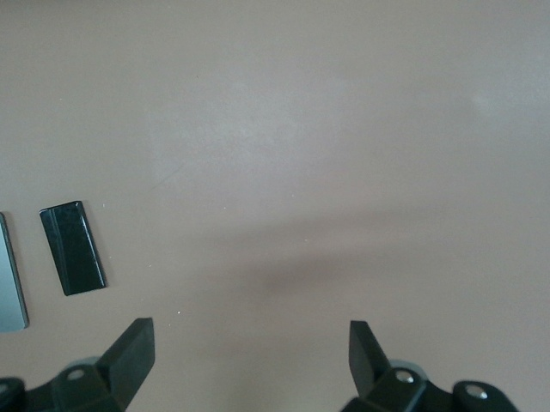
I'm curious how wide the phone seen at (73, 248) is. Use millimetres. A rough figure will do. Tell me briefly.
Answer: Best guess: 77 mm.
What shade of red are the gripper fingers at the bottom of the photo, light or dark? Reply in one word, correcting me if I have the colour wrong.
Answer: Black
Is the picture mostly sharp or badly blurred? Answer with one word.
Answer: Sharp
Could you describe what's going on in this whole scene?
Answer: A mostly bare, beige-grey surface fills the view, with soft reflections and a few small specks on it. On the left lies a glossy black rectangular object, with a grey-blue flat object partly cut off by the edge beside it. Two dark gripper fingers reach in from the bottom, holding nothing.
